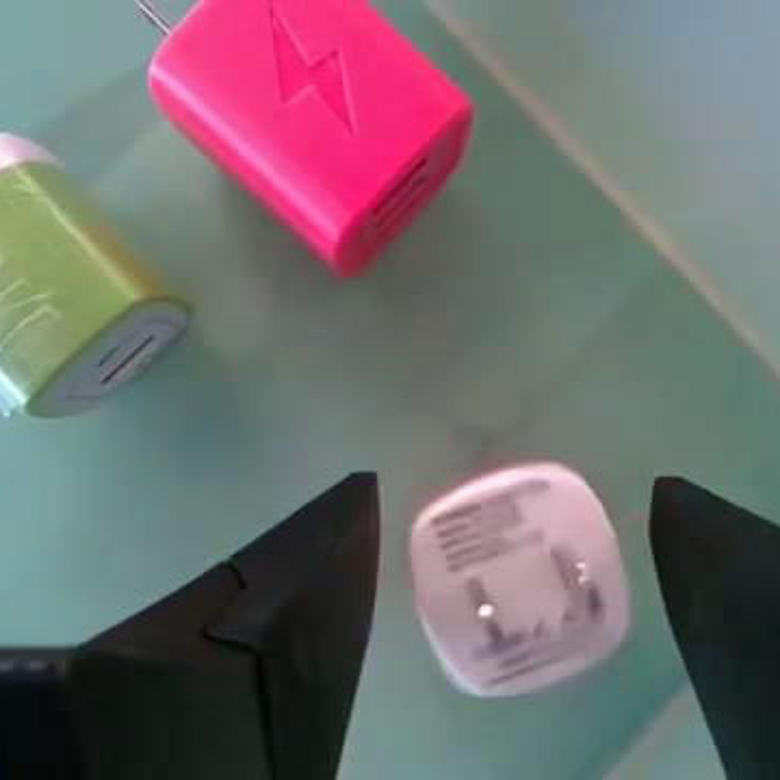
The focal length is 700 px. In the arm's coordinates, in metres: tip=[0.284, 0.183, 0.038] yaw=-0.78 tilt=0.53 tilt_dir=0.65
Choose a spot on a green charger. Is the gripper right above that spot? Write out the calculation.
Green charger: pixel (24, 269)
Where the gripper would land: (515, 518)
Error right in the picture ≈ -0.076 m
Error up in the picture ≈ 0.037 m
Picture right, in the arm's axes = (cos(yaw), sin(yaw)) = (cos(-0.78), sin(-0.78)) = (0.711, -0.703)
Picture up, in the arm's axes = (-sin(yaw), cos(yaw)) = (0.703, 0.711)
Move = error right * picture right + error up * picture up = -0.076 * (0.711, -0.703) + 0.037 * (0.703, 0.711) = (-0.028, 0.080) m
Goal = tip + move = (0.284, 0.183) + (-0.028, 0.080) = (0.256, 0.263) m
Length of the move = sqrt((-0.028)^2 + 0.080^2) = 0.085 m
Lined up (within 0.02 m)? 0.085 >= 0.02, so no
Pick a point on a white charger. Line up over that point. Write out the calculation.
White charger: pixel (510, 583)
Where the gripper would land: (515, 518)
Error right in the picture ≈ -0.001 m
Error up in the picture ≈ -0.010 m
Picture right, in the arm's axes = (cos(yaw), sin(yaw)) = (cos(-0.78), sin(-0.78)) = (0.711, -0.703)
Picture up, in the arm's axes = (-sin(yaw), cos(yaw)) = (0.703, 0.711)
Move = error right * picture right + error up * picture up = -0.001 * (0.711, -0.703) + (-0.010) * (0.703, 0.711) = (-0.008, -0.006) m
Goal = tip + move = (0.284, 0.183) + (-0.008, -0.006) = (0.276, 0.177) m
Length of the move = sqrt((-0.008)^2 + (-0.006)^2) = 0.010 m
Lined up already (within 0.02 m)? 0.010 < 0.02, so yes
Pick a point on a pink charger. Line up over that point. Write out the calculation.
Pink charger: pixel (321, 118)
Where the gripper would land: (515, 518)
Error right in the picture ≈ -0.031 m
Error up in the picture ≈ 0.061 m
Picture right, in the arm's axes = (cos(yaw), sin(yaw)) = (cos(-0.78), sin(-0.78)) = (0.711, -0.703)
Picture up, in the arm's axes = (-sin(yaw), cos(yaw)) = (0.703, 0.711)
Move = error right * picture right + error up * picture up = -0.031 * (0.711, -0.703) + 0.061 * (0.703, 0.711) = (0.021, 0.065) m
Goal = tip + move = (0.284, 0.183) + (0.021, 0.065) = (0.305, 0.248) m
Length of the move = sqrt(0.021^2 + 0.065^2) = 0.068 m
Lined up already (within 0.02 m)? 0.068 >= 0.02, so no
